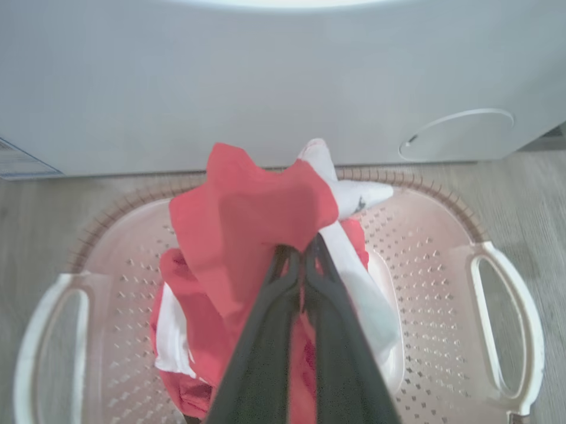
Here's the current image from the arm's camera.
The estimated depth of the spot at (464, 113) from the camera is 251 millimetres.
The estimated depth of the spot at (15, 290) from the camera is 362 millimetres.
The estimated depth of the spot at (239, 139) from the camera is 287 millimetres.
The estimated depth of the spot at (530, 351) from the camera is 165 millimetres.
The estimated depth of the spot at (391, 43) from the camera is 172 millimetres.
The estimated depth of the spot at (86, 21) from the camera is 155 millimetres.
